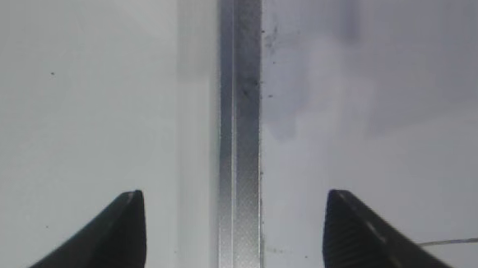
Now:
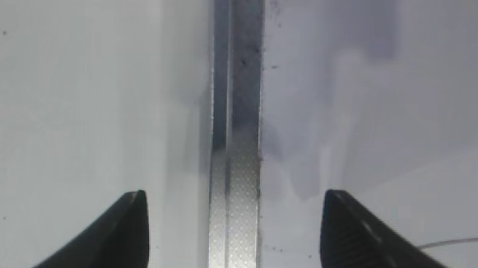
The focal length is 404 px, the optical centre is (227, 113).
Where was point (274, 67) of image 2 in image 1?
[270, 96]
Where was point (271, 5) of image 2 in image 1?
[266, 46]
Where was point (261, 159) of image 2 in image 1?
[261, 172]
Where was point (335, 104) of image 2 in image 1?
[321, 126]
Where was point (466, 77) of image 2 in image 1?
[430, 102]
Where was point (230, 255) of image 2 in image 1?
[237, 256]
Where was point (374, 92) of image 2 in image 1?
[354, 115]
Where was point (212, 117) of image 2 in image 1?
[220, 138]
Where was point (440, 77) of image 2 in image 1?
[408, 102]
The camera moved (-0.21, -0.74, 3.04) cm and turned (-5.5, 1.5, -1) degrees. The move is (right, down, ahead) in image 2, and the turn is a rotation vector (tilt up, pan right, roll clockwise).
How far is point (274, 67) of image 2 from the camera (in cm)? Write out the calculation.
In image 1: (270, 96)
Lens distortion: small
With the camera's turn undone = (270, 96) rotated by (5.5, -1.5, 1) degrees = (260, 58)
Shift in x = 260 - 274 = -14 px
Pixels from centre = 260 - 227 = 33 px
Depth = (focal length * move right - pixels from centre * move ahead) / shift = (404 * (-0.21) - 33 * 3.04) / (-14) = (-84.84 - 100.32) / (-14) = -185.16 / (-14) = 13.2 cm
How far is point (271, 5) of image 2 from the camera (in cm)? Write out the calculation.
In image 1: (266, 46)
Lens distortion: small
With the camera's turn undone = (266, 46) rotated by (5.5, -1.5, 1) degrees = (258, 6)
Shift in x = 258 - 271 = -13 px
Pixels from centre = 258 - 227 = 31 px
Depth = (focal length * move right - pixels from centre * move ahead) / shift = (404 * (-0.21) - 31 * 3.04) / (-13) = (-84.84 - 94.24) / (-13) = -179.08 / (-13) = 13.8 cm
